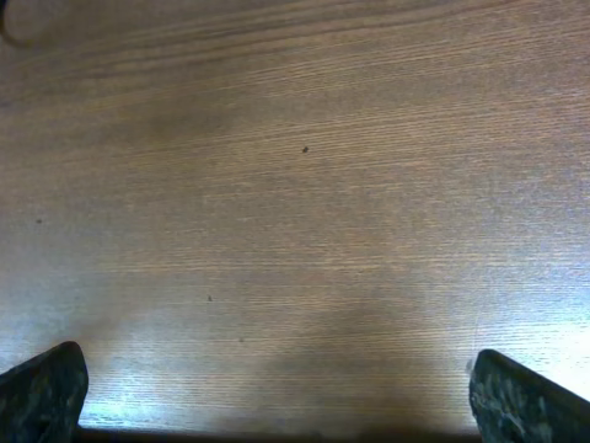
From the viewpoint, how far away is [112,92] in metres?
0.350

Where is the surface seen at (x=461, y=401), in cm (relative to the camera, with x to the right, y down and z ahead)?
(12.2, 13.2, 29.5)

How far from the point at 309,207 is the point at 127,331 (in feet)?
0.651

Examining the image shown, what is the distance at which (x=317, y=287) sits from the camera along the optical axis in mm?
315

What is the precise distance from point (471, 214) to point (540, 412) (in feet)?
0.778

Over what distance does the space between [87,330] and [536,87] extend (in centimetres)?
41.5

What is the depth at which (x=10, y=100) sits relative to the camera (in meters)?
0.374

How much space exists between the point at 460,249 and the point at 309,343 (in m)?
0.136

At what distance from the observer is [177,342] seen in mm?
341

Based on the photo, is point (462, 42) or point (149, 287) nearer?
point (462, 42)

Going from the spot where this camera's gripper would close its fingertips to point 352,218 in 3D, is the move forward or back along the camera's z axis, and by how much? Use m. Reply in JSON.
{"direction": "forward", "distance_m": 0.214}

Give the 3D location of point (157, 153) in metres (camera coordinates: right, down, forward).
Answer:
(-0.119, -0.059, 0.342)

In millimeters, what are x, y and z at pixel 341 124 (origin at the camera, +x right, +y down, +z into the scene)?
(35, -74, 309)

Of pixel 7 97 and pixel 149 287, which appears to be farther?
pixel 7 97

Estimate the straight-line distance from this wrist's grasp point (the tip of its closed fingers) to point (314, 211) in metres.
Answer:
0.225

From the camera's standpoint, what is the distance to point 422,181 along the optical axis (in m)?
0.297

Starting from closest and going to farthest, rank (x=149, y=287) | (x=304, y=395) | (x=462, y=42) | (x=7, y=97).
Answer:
(x=462, y=42) < (x=304, y=395) < (x=149, y=287) < (x=7, y=97)

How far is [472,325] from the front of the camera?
293 mm

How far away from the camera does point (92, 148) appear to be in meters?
0.355

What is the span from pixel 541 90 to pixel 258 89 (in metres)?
0.205

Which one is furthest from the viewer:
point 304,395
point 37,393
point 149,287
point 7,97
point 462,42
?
point 7,97

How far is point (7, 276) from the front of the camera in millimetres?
378

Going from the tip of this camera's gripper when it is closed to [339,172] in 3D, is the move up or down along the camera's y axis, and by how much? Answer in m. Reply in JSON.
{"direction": "up", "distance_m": 0.072}

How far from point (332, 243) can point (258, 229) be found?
0.061m

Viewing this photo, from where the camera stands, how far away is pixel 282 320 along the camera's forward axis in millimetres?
322

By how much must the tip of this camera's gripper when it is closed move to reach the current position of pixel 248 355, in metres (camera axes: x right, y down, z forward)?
(-0.035, 0.075, 0.233)
